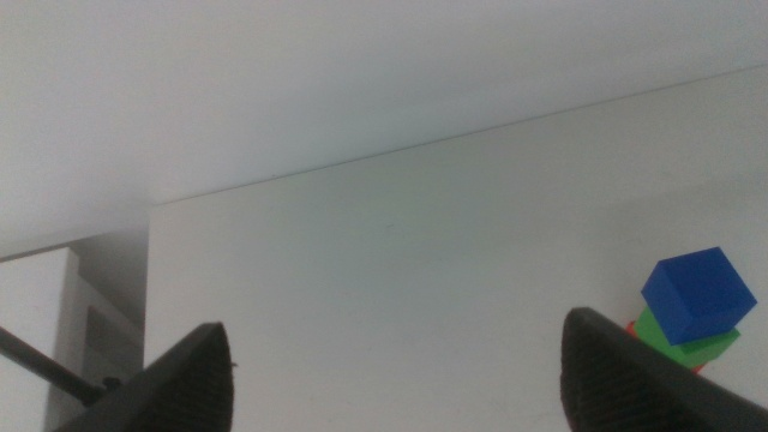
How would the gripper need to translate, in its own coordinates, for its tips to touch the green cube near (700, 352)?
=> right 9.3 in / down 7.1 in / forward 9.6 in
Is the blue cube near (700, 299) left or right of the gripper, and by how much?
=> right 8.5 in
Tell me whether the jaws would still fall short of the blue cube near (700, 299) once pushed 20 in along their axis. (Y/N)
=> N
